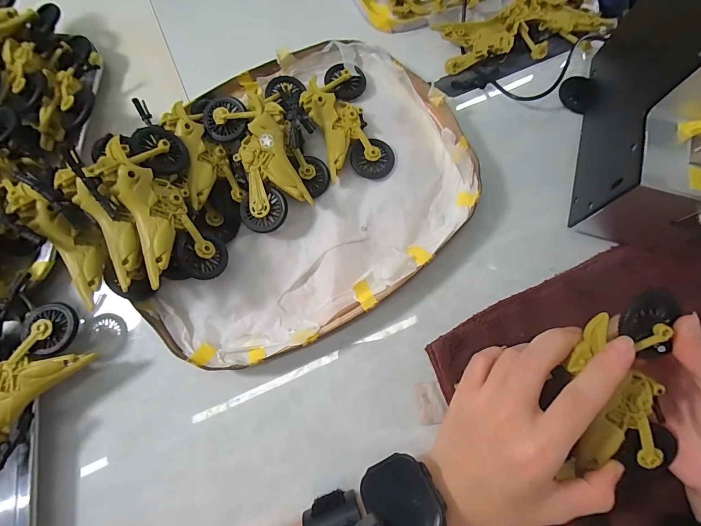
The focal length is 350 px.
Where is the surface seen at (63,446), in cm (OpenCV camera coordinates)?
(-20.9, 13.3, 25.4)

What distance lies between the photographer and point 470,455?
20.9 centimetres

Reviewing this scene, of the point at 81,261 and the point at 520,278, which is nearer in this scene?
the point at 81,261

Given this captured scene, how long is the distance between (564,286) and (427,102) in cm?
19.6

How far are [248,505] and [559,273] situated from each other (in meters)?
0.29

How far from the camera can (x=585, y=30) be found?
34.5cm

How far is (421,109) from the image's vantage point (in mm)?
326

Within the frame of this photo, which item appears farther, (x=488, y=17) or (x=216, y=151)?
(x=488, y=17)

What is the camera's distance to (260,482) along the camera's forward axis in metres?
0.25

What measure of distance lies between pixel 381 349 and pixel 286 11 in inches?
14.66

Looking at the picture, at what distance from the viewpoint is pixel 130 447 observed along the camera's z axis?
0.26 meters

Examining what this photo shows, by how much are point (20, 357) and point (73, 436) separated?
69mm

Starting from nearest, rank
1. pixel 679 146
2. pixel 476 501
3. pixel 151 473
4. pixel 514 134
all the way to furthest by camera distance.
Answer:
pixel 476 501 → pixel 679 146 → pixel 151 473 → pixel 514 134

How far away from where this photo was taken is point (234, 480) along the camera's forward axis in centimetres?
25.2

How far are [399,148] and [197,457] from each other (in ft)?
0.98

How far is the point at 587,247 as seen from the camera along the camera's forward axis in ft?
0.96

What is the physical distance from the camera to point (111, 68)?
0.35 m

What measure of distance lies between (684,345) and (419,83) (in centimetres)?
27.2

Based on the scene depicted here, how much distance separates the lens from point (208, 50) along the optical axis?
366 millimetres

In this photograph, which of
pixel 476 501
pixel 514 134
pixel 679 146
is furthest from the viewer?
pixel 514 134

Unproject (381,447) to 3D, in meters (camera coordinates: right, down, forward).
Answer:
(0.023, 0.136, 0.257)

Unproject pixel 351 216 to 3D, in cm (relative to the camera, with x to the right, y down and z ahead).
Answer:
(0.1, -4.0, 29.8)

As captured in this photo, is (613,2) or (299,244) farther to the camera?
(613,2)
